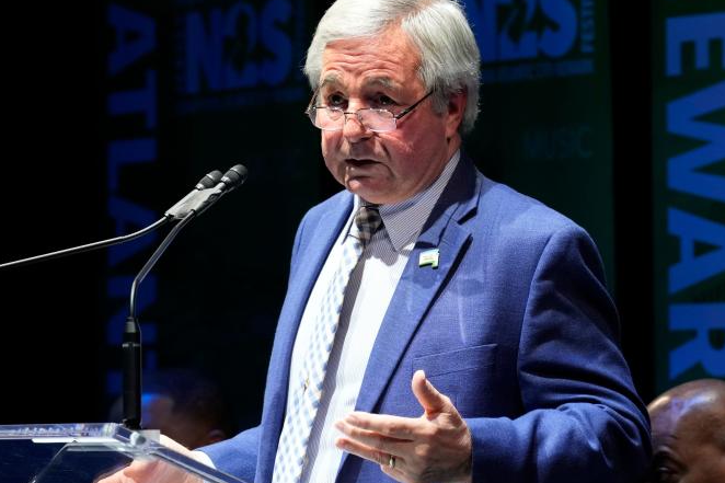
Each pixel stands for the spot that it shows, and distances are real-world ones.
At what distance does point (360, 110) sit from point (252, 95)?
6207 mm

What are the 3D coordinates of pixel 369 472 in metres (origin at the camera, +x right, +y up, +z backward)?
(0.01, -0.37, -4.45)

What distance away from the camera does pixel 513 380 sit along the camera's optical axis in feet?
14.6

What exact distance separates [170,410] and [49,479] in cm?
609

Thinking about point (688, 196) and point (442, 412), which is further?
point (688, 196)

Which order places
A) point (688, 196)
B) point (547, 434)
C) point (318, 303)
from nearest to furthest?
point (547, 434), point (318, 303), point (688, 196)

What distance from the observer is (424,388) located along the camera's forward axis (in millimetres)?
3585

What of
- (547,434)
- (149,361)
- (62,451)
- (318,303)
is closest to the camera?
(62,451)

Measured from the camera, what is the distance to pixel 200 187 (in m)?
4.13

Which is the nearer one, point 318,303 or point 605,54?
point 318,303

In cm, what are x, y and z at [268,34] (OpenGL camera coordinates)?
(-37, 81, -1081)

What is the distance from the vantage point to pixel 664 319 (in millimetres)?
9136

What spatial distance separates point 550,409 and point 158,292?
22.4 ft

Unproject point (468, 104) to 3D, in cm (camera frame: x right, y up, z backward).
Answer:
(19, 25, -496)

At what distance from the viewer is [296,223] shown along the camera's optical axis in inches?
420

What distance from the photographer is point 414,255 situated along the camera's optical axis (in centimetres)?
468

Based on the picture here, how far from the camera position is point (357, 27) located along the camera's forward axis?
15.5 ft

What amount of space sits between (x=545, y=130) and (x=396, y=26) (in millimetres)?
4930

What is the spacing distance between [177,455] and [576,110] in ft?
20.8

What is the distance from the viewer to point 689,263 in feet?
29.8

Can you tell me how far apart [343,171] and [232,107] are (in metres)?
6.20

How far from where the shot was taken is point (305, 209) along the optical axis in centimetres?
1059
